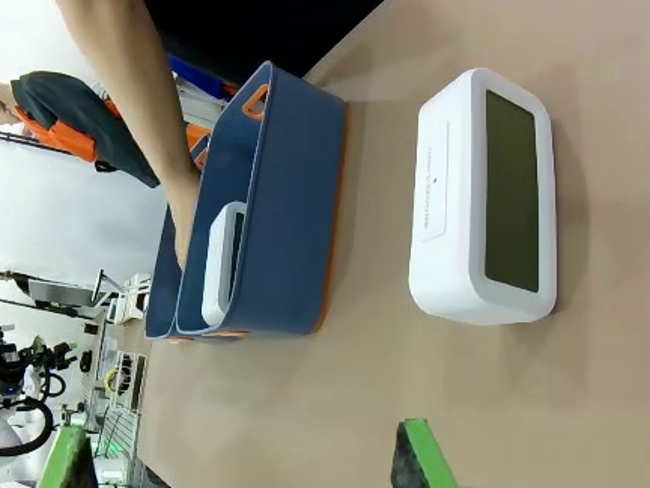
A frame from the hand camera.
the basket seen at (x=291, y=199) behind the spot at pixel (x=617, y=190) (depth) ... 244 millimeters
nearer item, the spot at pixel (x=267, y=145) vs the spot at pixel (x=574, y=354) ... the spot at pixel (x=574, y=354)
distance camera to the spot at pixel (x=173, y=466) ... 856 millimeters
Euclidean distance the spot at pixel (x=173, y=466) to the basket seen at (x=291, y=199) ... 592 millimeters
